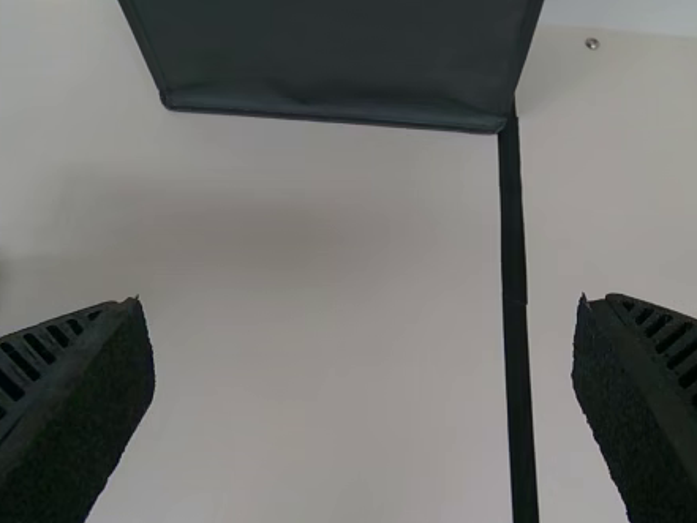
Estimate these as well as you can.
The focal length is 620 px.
The surface at (547, 76) appears at a camera distance of 564 millimetres.
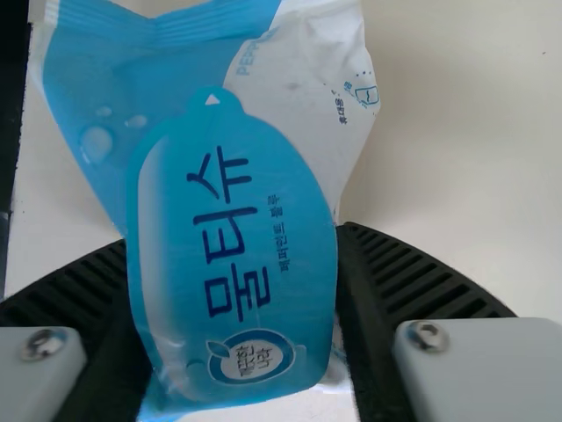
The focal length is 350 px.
The surface at (547, 91) appears at a camera distance of 144 millimetres.
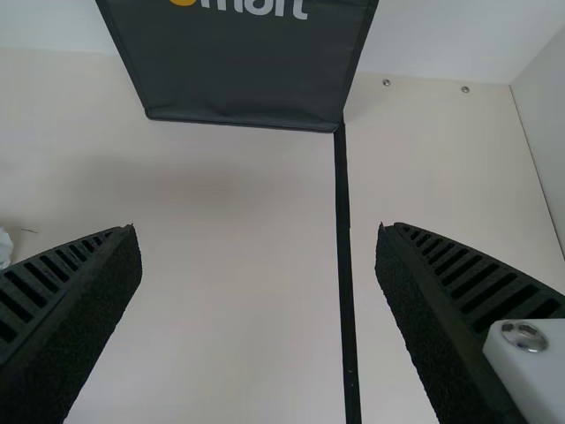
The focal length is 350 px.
The surface at (94, 300) appears at a camera distance of 85 millimetres.
